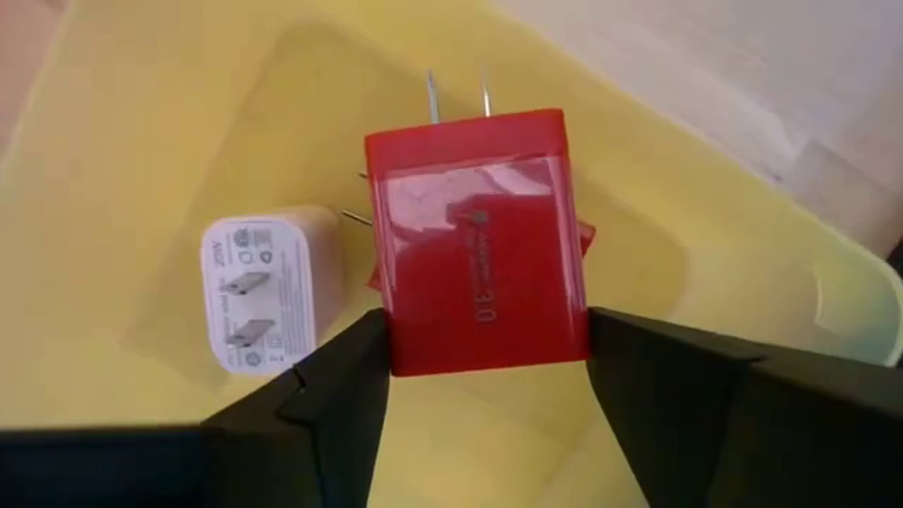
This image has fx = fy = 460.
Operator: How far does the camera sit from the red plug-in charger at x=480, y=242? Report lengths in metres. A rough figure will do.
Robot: Close to 0.10 m.
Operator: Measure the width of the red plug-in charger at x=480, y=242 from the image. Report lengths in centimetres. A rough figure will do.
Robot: 4 cm wide.
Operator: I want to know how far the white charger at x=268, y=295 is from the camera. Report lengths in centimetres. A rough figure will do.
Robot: Close to 12 cm.
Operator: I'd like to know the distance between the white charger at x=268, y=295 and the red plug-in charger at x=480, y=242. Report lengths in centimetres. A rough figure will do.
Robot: approx 6 cm
